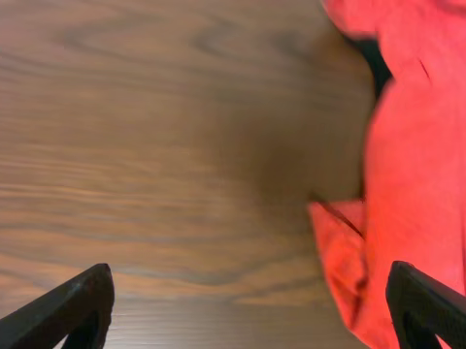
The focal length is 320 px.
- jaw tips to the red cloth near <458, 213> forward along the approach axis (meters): 0.164
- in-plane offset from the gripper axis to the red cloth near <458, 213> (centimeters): 18.4 right, then 7.5 down
